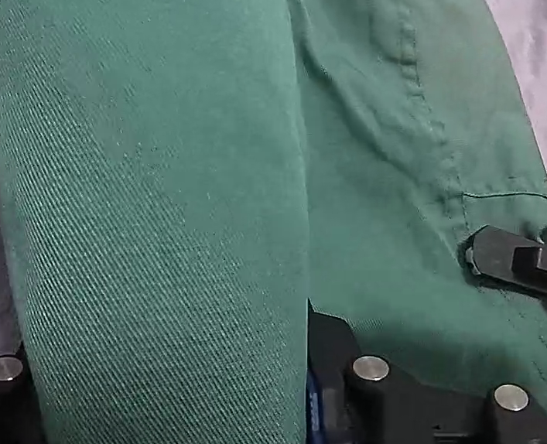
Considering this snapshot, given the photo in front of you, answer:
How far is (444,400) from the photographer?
8.2cm

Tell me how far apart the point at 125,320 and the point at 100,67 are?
0.053 metres

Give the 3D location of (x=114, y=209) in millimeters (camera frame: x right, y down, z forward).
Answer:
(-29, -2, 84)

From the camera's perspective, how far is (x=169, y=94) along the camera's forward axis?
0.096 m

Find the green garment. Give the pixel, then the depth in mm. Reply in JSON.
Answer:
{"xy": [153, 106], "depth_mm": 94}

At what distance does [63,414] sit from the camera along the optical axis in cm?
7.2

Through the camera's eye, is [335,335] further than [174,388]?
Yes

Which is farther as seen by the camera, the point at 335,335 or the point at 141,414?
the point at 335,335

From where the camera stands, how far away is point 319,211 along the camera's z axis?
18.9cm

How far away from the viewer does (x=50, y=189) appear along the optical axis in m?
0.082

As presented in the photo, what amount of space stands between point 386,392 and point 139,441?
0.044m

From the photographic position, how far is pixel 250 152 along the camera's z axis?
0.102 meters

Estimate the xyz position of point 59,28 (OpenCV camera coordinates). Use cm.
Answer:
(-4.6, -4.2, 9.1)

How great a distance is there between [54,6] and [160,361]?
0.079m

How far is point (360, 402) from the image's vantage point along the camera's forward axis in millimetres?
85

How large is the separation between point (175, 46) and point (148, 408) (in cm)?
7.5

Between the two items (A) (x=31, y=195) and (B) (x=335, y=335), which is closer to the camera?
(A) (x=31, y=195)

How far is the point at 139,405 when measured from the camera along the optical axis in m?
0.075
